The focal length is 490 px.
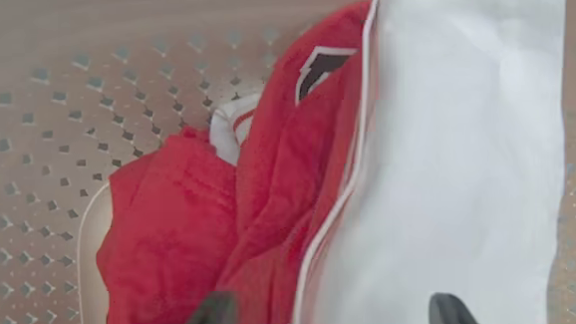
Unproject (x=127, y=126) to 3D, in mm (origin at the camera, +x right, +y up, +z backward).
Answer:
(-59, 12, -191)

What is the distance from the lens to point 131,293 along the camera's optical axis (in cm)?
16.2

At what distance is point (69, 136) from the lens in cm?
18.6

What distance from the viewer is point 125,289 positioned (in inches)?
6.43

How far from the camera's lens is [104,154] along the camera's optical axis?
0.20 meters

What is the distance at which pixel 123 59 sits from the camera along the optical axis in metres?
0.17

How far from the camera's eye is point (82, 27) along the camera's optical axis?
0.15 meters

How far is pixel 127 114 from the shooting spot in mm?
187

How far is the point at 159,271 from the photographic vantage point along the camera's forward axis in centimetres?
16.2

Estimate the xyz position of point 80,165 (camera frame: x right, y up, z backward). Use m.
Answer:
(-0.078, -0.003, -0.195)

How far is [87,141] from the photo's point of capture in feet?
0.62
